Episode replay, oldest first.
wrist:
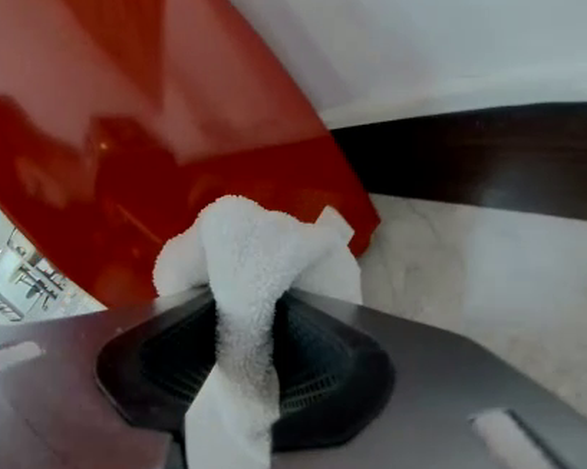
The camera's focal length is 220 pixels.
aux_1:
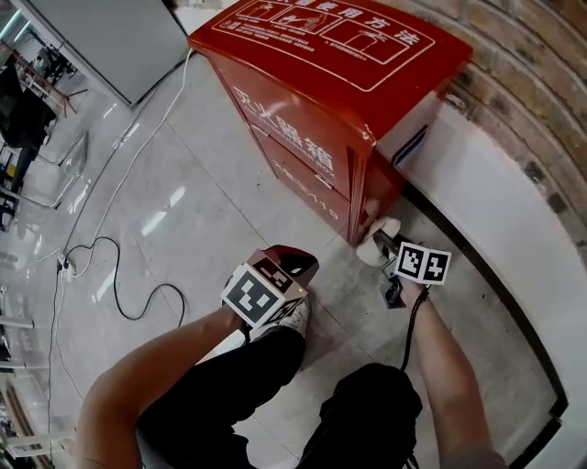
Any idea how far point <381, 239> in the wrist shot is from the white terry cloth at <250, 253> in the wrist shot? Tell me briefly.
Roughly 15.7 cm in a straight line.
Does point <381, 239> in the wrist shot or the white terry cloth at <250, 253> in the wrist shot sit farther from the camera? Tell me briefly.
Probably point <381, 239> in the wrist shot.
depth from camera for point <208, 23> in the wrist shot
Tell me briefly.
Roughly 8.0 cm.
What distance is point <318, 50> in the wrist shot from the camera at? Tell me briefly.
About 13.9 cm from the camera.
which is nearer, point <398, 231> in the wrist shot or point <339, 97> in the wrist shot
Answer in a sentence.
Point <339, 97> in the wrist shot is closer to the camera.
